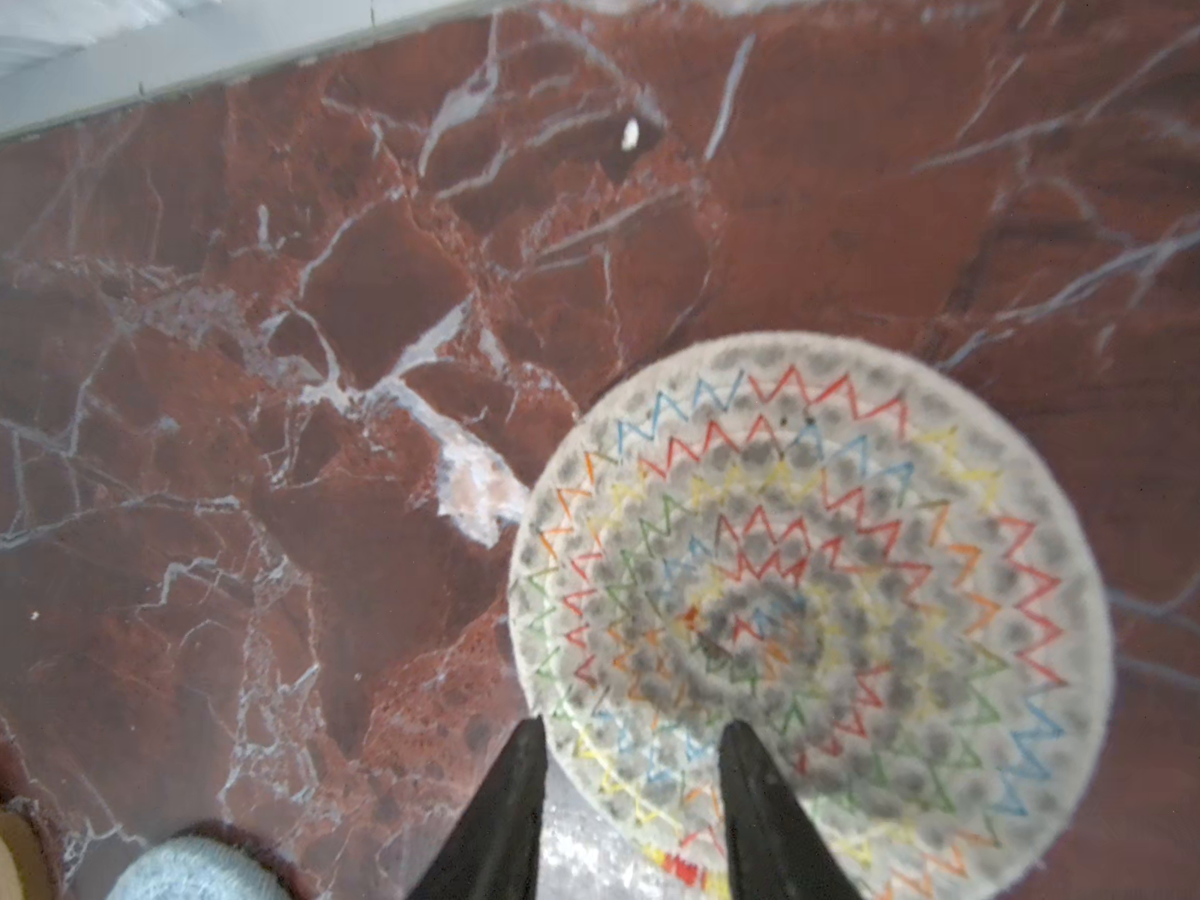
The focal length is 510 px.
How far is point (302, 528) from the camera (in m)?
0.138
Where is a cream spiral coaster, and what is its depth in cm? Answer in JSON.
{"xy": [812, 616], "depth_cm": 9.3}
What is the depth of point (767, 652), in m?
0.096
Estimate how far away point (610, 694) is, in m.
0.106
